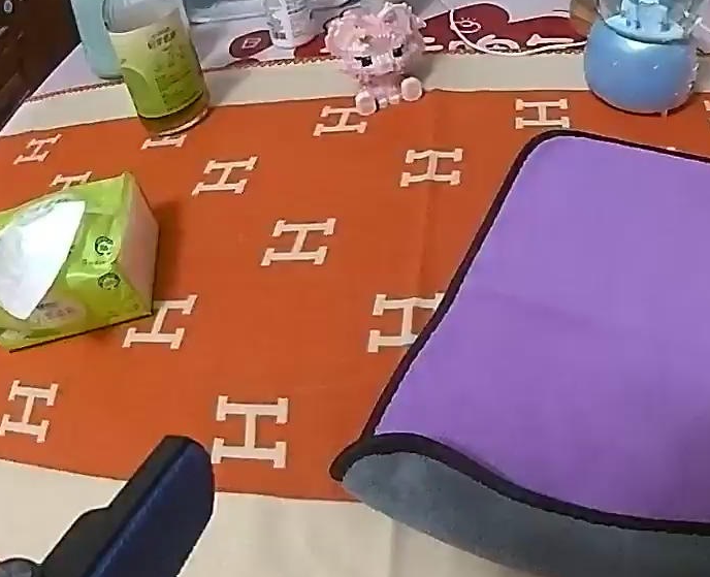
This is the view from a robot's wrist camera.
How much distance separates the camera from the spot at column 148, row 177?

~54.2 cm

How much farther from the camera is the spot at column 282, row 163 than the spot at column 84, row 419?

~13.1 cm

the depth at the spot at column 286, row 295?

~42.6 cm

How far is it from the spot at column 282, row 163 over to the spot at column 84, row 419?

~25.8 cm

